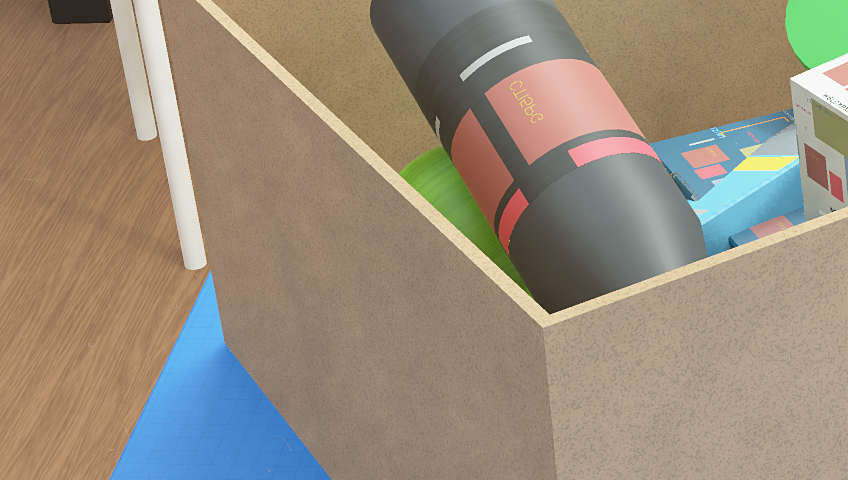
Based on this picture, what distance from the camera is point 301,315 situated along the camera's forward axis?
0.744m

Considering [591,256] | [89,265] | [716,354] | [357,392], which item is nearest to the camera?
[716,354]

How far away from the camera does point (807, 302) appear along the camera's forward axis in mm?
576

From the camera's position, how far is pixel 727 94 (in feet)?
3.016

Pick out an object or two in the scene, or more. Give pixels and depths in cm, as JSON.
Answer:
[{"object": "bottle", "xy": [541, 145], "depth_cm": 68.9}]

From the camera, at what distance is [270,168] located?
0.722 meters

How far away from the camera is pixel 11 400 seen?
244.1 cm

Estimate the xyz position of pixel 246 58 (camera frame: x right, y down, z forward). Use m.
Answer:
(-0.059, -0.061, 0.707)

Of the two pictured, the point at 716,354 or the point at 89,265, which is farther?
the point at 89,265

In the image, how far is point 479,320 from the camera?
0.580 metres

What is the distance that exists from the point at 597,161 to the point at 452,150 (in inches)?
2.42

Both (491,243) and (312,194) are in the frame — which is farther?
(491,243)

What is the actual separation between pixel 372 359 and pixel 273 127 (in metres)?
0.086

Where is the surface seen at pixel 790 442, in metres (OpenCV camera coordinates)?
(0.103, 0.057, 0.596)

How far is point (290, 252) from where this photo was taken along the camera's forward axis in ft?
2.400

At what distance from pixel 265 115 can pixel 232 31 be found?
0.106 ft

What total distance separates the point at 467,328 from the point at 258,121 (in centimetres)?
15.8

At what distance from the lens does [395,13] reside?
74.3cm
